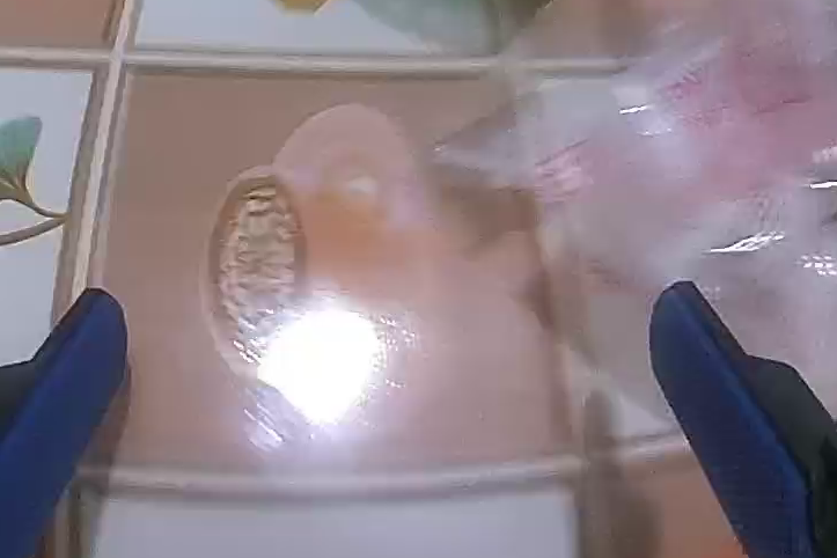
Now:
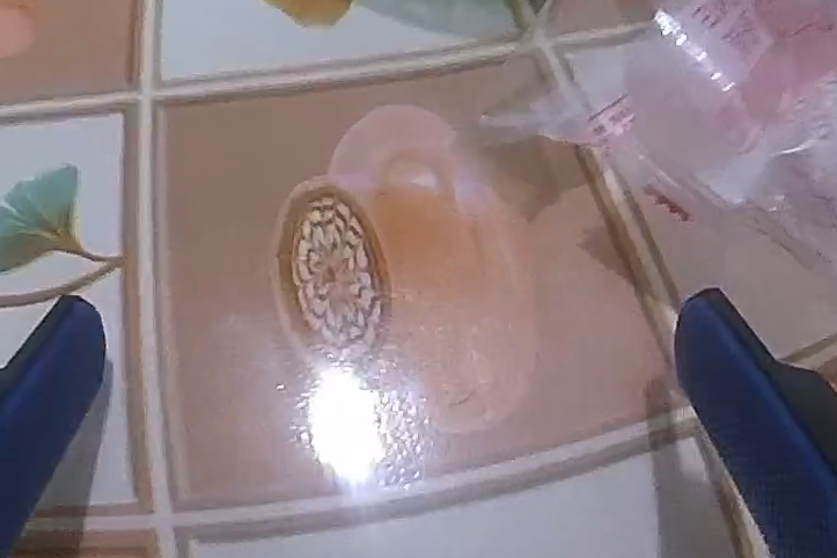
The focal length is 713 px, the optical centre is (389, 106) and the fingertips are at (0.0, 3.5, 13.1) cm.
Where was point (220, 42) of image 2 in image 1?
[199, 12]
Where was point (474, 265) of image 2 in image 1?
[393, 283]
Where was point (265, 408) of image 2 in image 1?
[168, 380]
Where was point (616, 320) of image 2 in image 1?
[519, 363]
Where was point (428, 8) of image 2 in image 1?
[408, 9]
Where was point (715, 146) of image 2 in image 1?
[660, 215]
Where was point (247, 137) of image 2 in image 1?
[205, 115]
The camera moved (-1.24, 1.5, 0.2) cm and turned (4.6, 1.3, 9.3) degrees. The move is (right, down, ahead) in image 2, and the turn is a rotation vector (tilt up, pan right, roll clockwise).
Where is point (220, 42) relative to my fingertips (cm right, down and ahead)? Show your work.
In image 1: (199, 12)
Lens distortion: small
Corrected for the turn = (199, 12) rotated by (-4.6, -1.3, -9.3) degrees = (175, 102)
Parallax in y = 102 − 42 = 60 px
Pixels from centre = 102 − 106 = -4 px
Depth = (focal length × move down − pixels from centre × move ahead) ÷ parallax = (713 × 1.5 − (-4) × 0.2) ÷ 60 = (1069.5 − (-0.8)) ÷ 60 = 1070.3 ÷ 60 = 17.8 cm
Right of the camera = (x − centre x) × depth ÷ focal length = (220 − 389) × 17.8 ÷ 713 = -4.2 cm
Down from the camera = (y − centre y) × depth ÷ focal length = (42 − 106) × 17.8 ÷ 713 = -1.6 cm
Offset = (right, down, depth) − fingertips = (-4.2, -1.6, 17.8) − (0.0, 3.5, 13.1) = (-4.2, -5.1, 4.7) cm
If I closed now, would that point be between the fingertips? no
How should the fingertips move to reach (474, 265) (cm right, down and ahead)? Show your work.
In image 1: (393, 283)
Lens distortion: small
Corrected for the turn = (393, 283) rotated by (-4.6, -1.3, -9.3) degrees = (411, 343)
Parallax in y = 343 − 265 = 78 px
Pixels from centre = 343 − 106 = 237 px
Depth = (focal length × move down − pixels from centre × move ahead) ÷ parallax = (713 × 1.5 − 237 × 0.2) ÷ 78 = (1069.5 − 47.4) ÷ 78 = 1022.1 ÷ 78 = 13.1 cm
Right of the camera = (x − centre x) × depth ÷ focal length = (474 − 389) × 13.1 ÷ 713 = 1.6 cm
Down from the camera = (y − centre y) × depth ÷ focal length = (265 − 106) × 13.1 ÷ 713 = 2.9 cm
Offset = (right, down, depth) − fingertips = (1.6, 2.9, 13.1) − (0.0, 3.5, 13.1) = (1.6, -0.6, 0.0) cm
If I closed now, would that point be between the fingertips? yes
